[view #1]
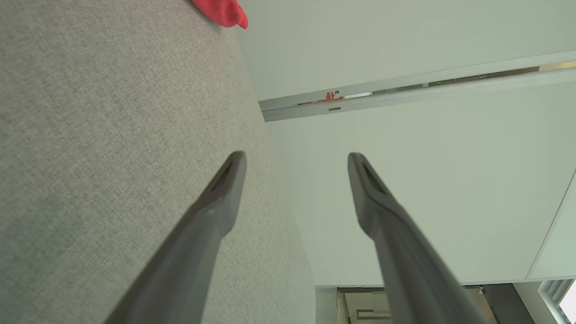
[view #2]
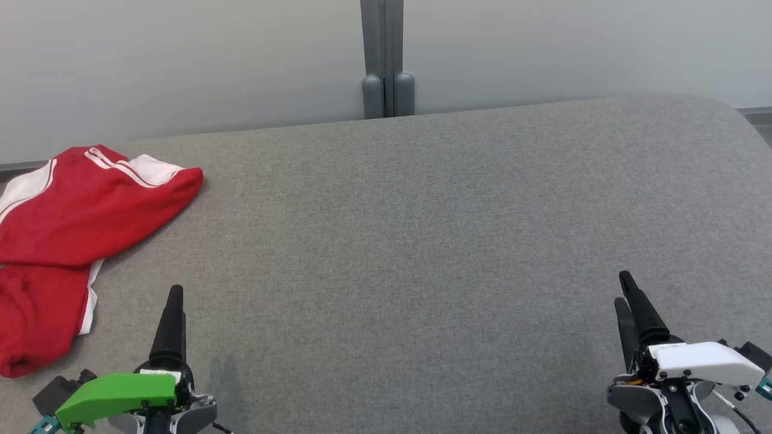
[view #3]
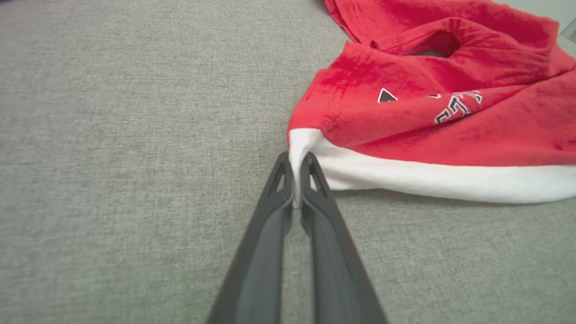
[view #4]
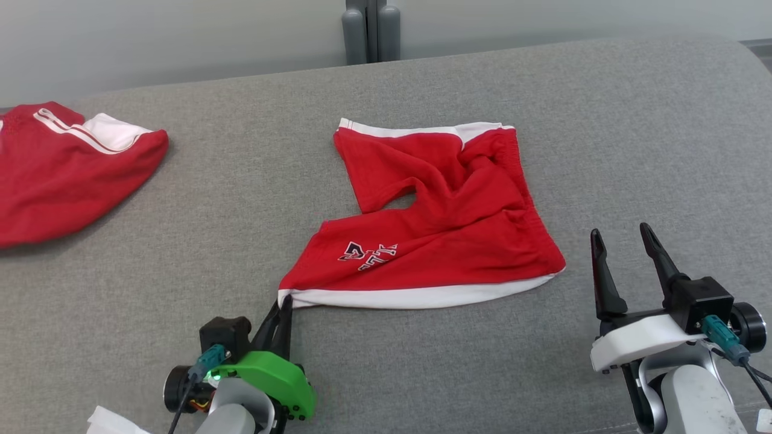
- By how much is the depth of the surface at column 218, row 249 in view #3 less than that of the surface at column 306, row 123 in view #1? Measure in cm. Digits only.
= 67.6
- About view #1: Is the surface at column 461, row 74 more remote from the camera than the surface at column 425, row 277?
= yes
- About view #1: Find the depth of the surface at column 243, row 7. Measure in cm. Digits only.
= 61.2
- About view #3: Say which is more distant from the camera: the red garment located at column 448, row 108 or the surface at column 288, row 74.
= surface at column 288, row 74
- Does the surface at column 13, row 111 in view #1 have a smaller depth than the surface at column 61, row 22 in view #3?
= yes
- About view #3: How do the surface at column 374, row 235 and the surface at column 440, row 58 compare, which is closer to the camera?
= surface at column 374, row 235
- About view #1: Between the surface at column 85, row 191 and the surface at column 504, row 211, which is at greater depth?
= surface at column 504, row 211
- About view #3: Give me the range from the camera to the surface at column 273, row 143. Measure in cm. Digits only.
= 13.4
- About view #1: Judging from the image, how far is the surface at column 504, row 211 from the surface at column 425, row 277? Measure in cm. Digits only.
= 109.9
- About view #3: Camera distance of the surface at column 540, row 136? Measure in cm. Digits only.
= 15.8
